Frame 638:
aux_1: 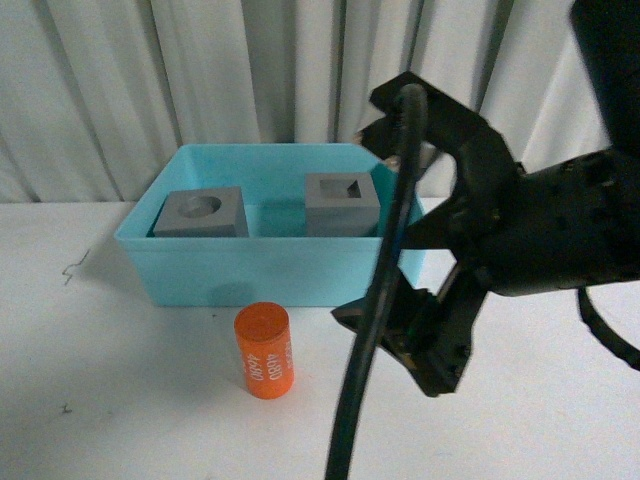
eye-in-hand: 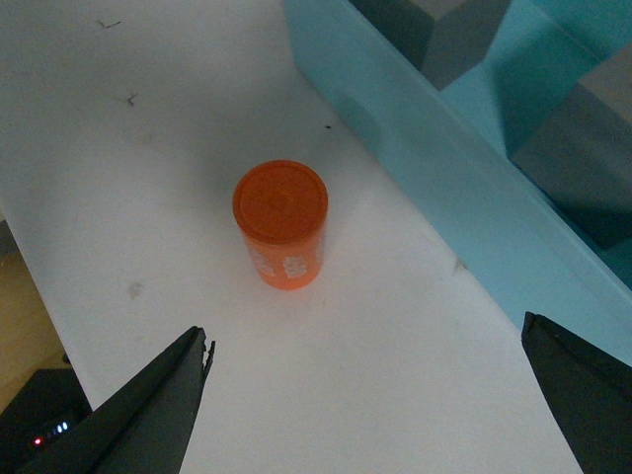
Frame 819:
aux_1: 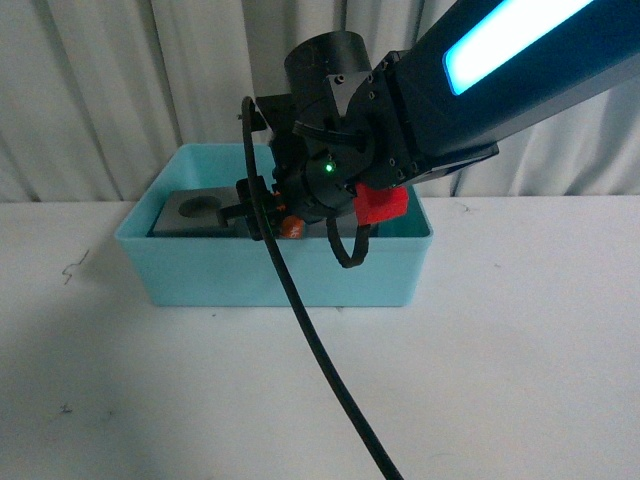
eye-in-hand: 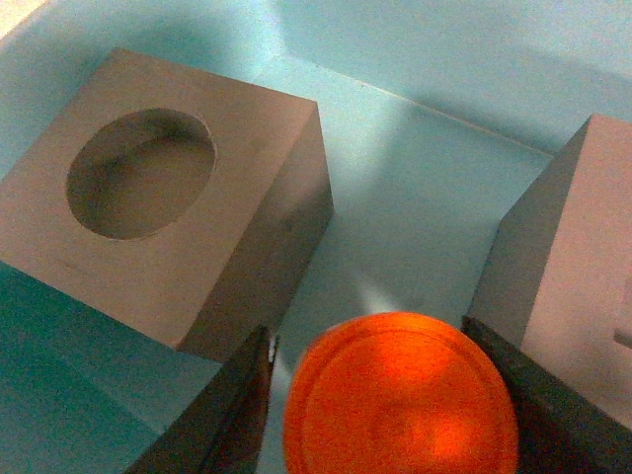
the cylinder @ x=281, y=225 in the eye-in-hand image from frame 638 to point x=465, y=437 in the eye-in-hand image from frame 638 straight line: 16.3 cm.
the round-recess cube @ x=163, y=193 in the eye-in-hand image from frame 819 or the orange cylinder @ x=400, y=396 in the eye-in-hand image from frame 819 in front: The orange cylinder.
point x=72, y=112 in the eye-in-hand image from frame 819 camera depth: 14.0 cm.
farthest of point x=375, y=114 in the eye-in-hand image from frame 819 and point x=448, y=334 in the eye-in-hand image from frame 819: Point x=375, y=114 in the eye-in-hand image from frame 819.
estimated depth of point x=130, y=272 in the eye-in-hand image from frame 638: 25.0 cm.
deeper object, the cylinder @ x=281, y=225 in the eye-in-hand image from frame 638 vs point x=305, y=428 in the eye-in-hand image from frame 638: Point x=305, y=428 in the eye-in-hand image from frame 638.
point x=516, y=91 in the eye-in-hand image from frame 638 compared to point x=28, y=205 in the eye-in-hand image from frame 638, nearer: Point x=28, y=205 in the eye-in-hand image from frame 638.
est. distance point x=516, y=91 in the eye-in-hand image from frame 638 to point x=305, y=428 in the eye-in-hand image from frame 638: 29.2 cm.
